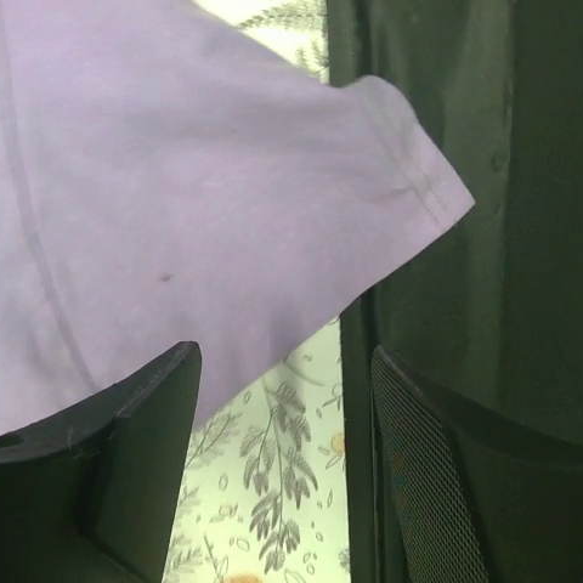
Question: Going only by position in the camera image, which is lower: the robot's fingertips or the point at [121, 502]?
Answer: the point at [121, 502]

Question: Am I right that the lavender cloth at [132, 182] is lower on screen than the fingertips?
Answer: no

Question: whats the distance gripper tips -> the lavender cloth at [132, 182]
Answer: 3.7 in

